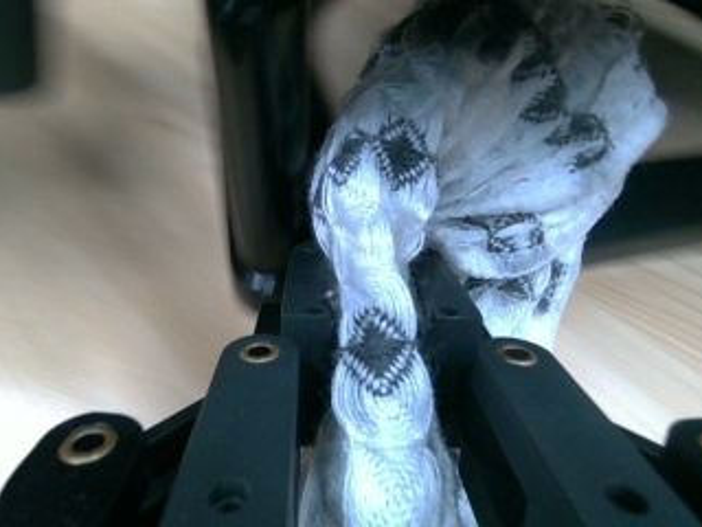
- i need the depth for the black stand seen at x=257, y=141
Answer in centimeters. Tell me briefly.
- The depth of the black stand seen at x=257, y=141 is 8.6 centimeters.
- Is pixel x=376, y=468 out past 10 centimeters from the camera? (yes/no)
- no
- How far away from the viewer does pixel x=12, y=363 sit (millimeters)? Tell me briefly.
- The estimated depth of pixel x=12, y=363 from the camera is 109 millimeters.
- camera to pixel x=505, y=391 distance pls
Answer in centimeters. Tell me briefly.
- The z-distance from the camera to pixel x=505, y=391 is 6.6 centimeters.
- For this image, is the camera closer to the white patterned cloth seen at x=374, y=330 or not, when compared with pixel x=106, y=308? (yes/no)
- yes
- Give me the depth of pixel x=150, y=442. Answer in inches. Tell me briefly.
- From the lens, pixel x=150, y=442 is about 2.4 inches away.
